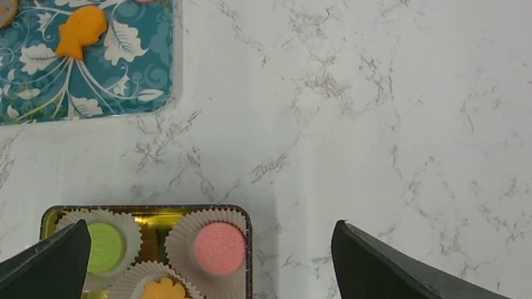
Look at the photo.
Does the tray at 3,78 lie on the left-hand or right-hand side of the gripper?
=> Left for the tray at 3,78.
Given the gripper's current pointing direction, how far ahead of the fingertips is the tray at 3,78 (centimeters)?
=> About 28.9 centimeters.
